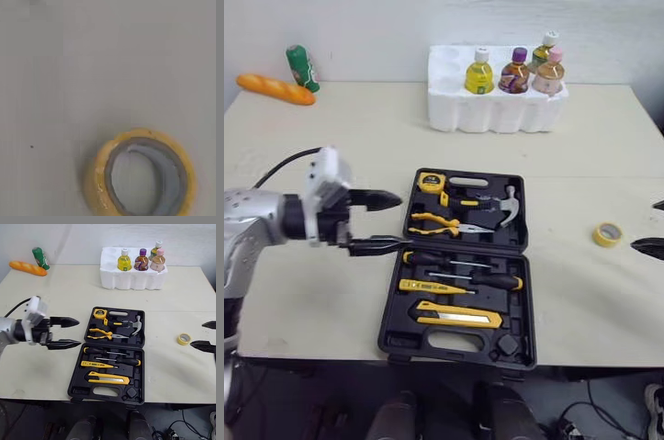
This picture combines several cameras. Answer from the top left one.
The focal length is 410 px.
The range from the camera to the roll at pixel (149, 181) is 193 millimeters.
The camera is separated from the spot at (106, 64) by 207 millimeters.
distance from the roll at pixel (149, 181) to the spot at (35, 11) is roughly 99 millimeters
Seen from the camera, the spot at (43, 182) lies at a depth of 181 millimeters.
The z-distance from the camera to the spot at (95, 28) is 210 millimeters.
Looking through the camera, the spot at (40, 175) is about 182 millimeters away.
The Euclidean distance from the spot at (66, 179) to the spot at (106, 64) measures 61 millimeters.
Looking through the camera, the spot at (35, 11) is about 202 millimeters away.
